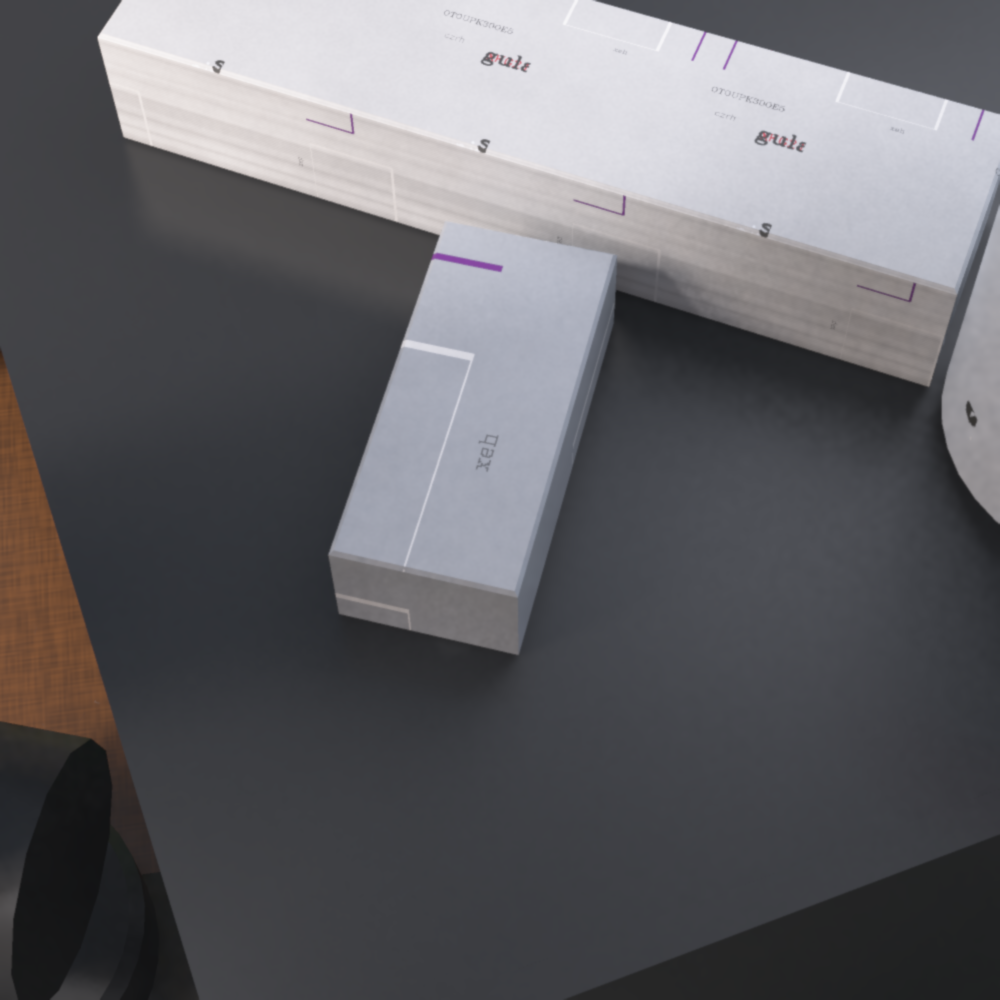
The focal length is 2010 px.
- the spot at pixel (176,201) vs the box at (476,438) farther: the spot at pixel (176,201)
- distant one of the spot at pixel (57,764), the spot at pixel (883,305): the spot at pixel (57,764)
- range to the spot at pixel (239,365): 0.435 m
- the box at (476,438) ↔ the spot at pixel (883,305) distance: 0.090 m
- the spot at pixel (86,748)/the spot at pixel (201,708) farther from lens: the spot at pixel (86,748)
- depth to the spot at pixel (133,560): 0.411 m
